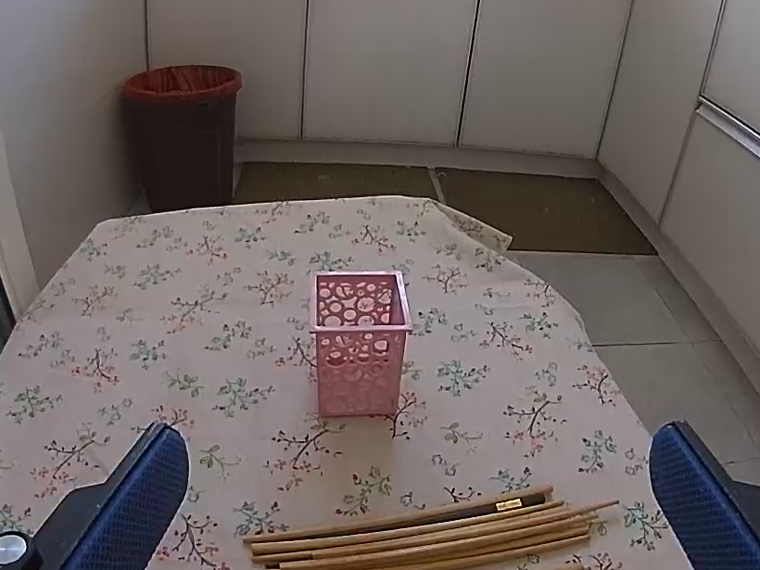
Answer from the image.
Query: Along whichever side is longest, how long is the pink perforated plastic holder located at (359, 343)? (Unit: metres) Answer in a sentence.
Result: The actual length of the pink perforated plastic holder located at (359, 343) is close to 0.123 metres.
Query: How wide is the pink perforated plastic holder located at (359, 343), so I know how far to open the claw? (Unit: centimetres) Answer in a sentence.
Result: The breadth of the pink perforated plastic holder located at (359, 343) is about 7.0 centimetres.
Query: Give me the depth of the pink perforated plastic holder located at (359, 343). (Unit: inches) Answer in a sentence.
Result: The pink perforated plastic holder located at (359, 343) has a depth from the camera of 16.8 inches.
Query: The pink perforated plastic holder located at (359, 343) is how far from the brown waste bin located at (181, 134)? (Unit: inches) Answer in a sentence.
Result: In the real scene, the brown waste bin located at (181, 134) and the pink perforated plastic holder located at (359, 343) are separated by 33.3 inches, point to point.
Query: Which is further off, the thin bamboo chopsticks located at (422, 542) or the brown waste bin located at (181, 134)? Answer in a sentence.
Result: In this photo, of the thin bamboo chopsticks located at (422, 542) and the brown waste bin located at (181, 134), the more distant one is the brown waste bin.
